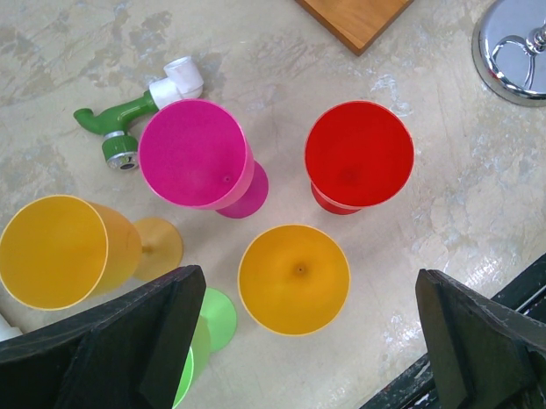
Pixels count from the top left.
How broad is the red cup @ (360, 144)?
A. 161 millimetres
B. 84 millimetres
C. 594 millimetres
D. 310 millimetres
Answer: B
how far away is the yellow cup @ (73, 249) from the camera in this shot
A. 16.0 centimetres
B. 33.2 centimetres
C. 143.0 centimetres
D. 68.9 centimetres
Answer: B
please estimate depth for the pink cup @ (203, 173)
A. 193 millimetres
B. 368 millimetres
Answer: B
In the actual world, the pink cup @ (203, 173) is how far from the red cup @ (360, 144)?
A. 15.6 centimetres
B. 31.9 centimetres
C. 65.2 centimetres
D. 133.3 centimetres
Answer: A
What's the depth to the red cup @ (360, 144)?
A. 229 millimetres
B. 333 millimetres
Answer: B
